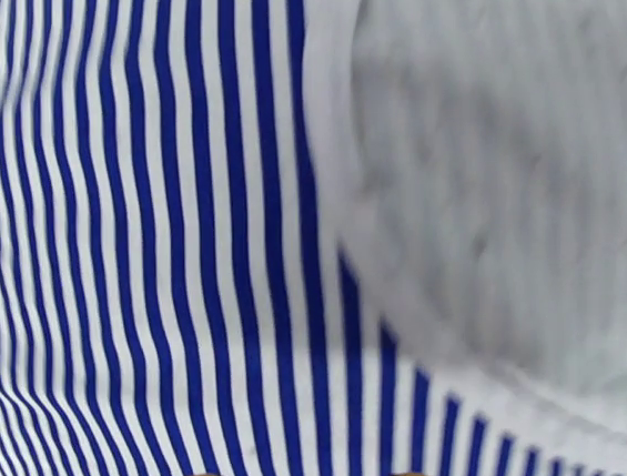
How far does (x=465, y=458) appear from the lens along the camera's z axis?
0.415 ft

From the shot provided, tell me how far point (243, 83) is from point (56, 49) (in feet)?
0.228

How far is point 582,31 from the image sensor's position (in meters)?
0.107

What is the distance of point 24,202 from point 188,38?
7.7 centimetres

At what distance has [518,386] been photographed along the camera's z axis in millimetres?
122

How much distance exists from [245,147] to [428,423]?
9.4cm

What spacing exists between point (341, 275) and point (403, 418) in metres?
0.046

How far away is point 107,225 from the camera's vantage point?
0.131 meters

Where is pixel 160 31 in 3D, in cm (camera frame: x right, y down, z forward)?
(-4.5, -6.1, 12.2)

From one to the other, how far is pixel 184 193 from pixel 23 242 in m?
0.065

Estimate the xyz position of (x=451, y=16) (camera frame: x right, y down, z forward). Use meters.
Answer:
(0.037, -0.061, 0.112)

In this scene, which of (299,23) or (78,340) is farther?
(78,340)

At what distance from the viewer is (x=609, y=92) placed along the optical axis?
10.8cm

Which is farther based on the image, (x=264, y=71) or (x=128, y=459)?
(x=128, y=459)

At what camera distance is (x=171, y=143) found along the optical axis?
0.125 metres

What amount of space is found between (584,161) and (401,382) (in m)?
0.081

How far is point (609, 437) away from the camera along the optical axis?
12.0 centimetres

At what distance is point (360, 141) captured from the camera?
4.71 inches

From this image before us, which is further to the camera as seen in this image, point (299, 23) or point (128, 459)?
point (128, 459)

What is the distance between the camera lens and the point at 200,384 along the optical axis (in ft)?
0.438

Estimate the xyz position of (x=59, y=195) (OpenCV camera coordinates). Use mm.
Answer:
(-81, -14, 132)
